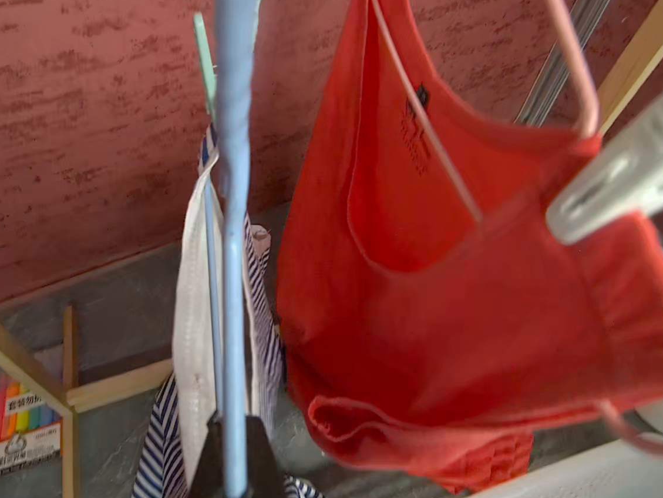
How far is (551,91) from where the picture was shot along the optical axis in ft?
2.831

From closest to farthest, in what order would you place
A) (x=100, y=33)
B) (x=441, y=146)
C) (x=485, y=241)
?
(x=485, y=241) < (x=441, y=146) < (x=100, y=33)

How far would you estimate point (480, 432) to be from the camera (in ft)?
0.657

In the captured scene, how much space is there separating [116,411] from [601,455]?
498mm

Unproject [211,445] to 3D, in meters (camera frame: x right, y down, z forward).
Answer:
(-0.025, 0.038, 0.082)

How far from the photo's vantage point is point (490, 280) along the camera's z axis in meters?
0.192

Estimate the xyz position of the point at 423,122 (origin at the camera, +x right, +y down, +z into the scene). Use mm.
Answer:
(54, -74, 262)

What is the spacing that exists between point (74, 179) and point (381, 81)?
0.404 m

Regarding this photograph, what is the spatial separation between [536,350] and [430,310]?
0.076m

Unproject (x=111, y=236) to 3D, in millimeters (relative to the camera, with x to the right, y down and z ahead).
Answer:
(-347, -16, 565)

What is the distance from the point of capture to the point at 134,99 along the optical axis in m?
0.430

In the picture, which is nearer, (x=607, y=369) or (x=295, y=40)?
(x=607, y=369)

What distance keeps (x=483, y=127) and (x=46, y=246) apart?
0.582 metres

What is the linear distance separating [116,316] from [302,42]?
1.462ft

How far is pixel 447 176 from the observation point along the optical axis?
24.1 cm

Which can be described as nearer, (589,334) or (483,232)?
(589,334)

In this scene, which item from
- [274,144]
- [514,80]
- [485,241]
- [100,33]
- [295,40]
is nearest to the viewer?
[485,241]

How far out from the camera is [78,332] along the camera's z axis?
0.513 m

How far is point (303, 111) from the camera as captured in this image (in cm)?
59.0

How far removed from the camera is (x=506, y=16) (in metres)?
0.681

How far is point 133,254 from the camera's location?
0.613m

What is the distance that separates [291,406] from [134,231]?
1.118 ft
